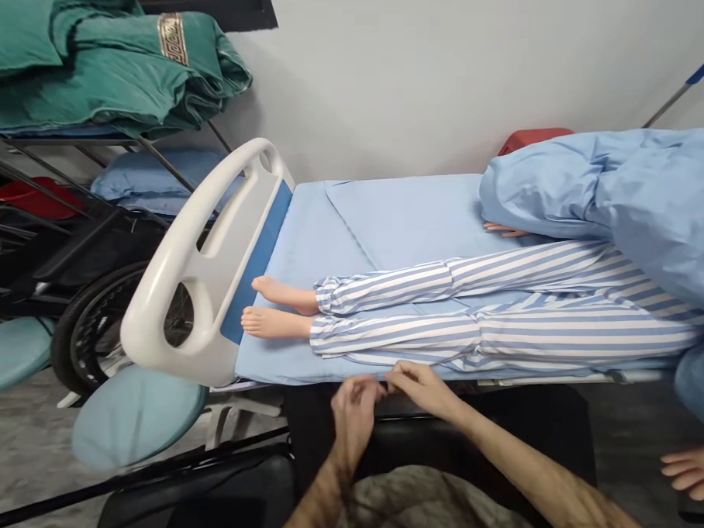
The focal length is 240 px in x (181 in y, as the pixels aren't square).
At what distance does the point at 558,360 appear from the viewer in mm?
424

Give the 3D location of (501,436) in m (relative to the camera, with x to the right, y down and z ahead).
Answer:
(0.182, 0.275, 0.270)

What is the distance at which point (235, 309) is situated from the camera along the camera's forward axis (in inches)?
22.49

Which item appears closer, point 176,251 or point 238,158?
point 176,251

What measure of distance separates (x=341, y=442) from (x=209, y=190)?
620mm

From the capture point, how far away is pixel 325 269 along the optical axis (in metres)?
0.697

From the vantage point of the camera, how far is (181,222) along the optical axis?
1.520ft

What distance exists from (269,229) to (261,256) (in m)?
0.121

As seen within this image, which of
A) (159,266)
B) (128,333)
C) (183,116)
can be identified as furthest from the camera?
(183,116)

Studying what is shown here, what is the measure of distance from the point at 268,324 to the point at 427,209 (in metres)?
0.672

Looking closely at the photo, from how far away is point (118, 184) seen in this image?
123.9 cm

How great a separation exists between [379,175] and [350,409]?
1446mm

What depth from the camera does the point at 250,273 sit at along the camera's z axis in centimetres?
63.7

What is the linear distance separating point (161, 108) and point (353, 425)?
1085 mm

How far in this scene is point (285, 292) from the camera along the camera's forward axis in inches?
20.64

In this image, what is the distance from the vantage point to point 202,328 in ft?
1.580

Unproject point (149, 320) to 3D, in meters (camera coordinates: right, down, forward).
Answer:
(-0.292, 0.109, 0.375)

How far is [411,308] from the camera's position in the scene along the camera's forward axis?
56.9 cm

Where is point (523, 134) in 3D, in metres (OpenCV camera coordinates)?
(0.725, -0.717, 0.976)

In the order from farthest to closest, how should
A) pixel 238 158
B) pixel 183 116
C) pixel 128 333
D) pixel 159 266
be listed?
1. pixel 183 116
2. pixel 238 158
3. pixel 159 266
4. pixel 128 333

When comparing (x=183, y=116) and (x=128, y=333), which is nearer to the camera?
(x=128, y=333)

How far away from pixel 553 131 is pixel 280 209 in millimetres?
1258
